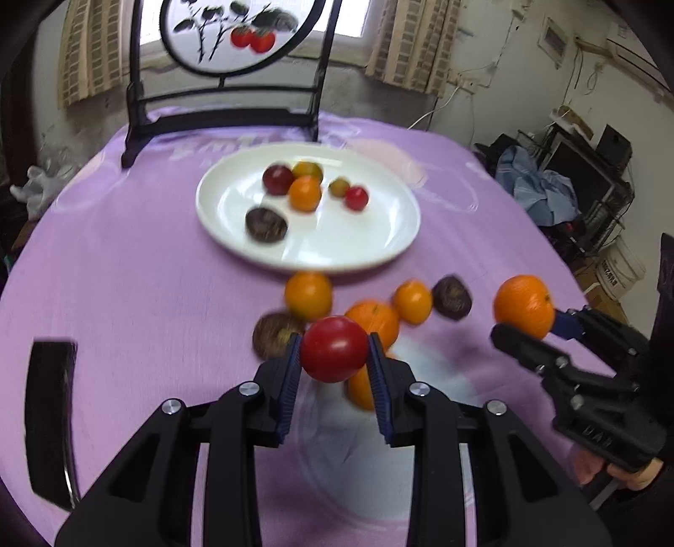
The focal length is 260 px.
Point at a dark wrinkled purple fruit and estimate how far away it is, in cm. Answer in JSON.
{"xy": [453, 301], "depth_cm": 23.1}
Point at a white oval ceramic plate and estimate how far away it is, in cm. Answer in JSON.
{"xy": [335, 240], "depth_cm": 27.0}
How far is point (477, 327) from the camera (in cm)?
23.9
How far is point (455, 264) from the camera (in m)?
0.294
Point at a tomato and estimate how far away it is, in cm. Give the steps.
Location: (335, 346)
Endpoints: (308, 374), (358, 325)
Apparent size = sqrt((358 - 308)**2 + (374 - 325)**2) = 70 px
True size ~ 3.0 cm
Distance = focal length * true size / apparent size = 260 * 3.0 / 70 = 11.1 cm
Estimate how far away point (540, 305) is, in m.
0.112
